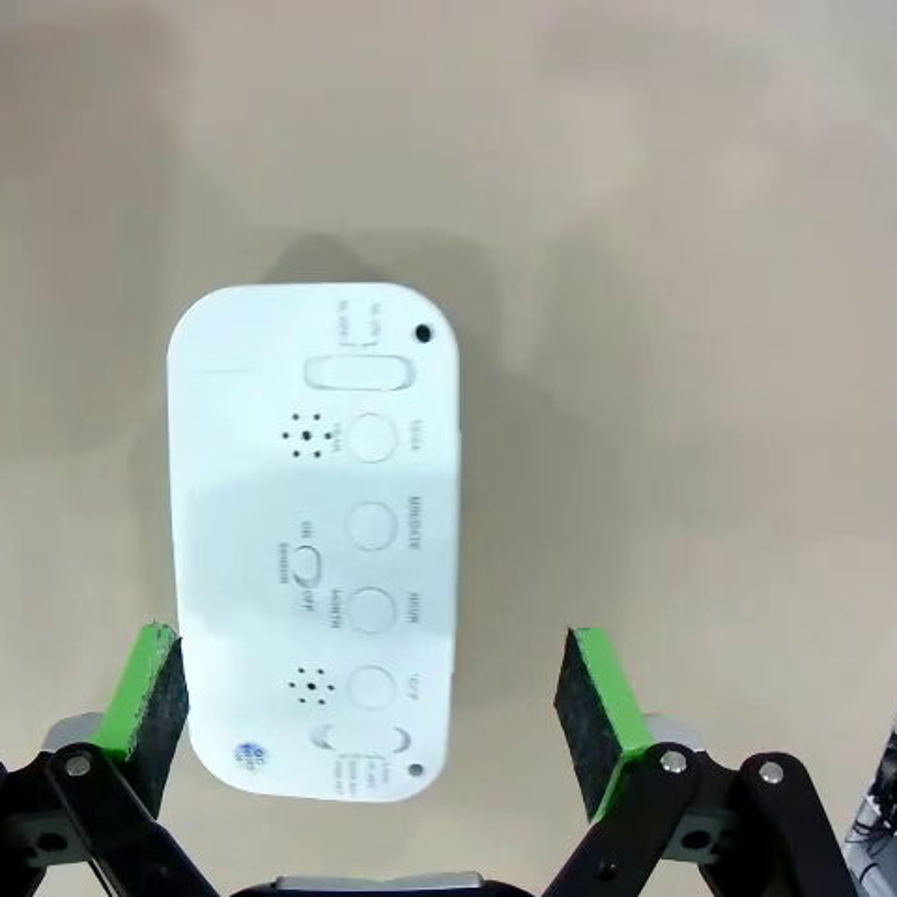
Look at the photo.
Checking: how far is the white digital clock from my camera right now?
Options: 8.6 centimetres | 4.6 centimetres | 16.1 centimetres
-> 16.1 centimetres
Tell me how wide the white digital clock is.
Options: 17.4 centimetres | 7.1 centimetres | 11.1 centimetres | 4.5 centimetres
-> 7.1 centimetres
how far away is the tan table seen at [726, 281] from the camera in this shot
Options: 8.7 centimetres | 18.5 centimetres
-> 18.5 centimetres
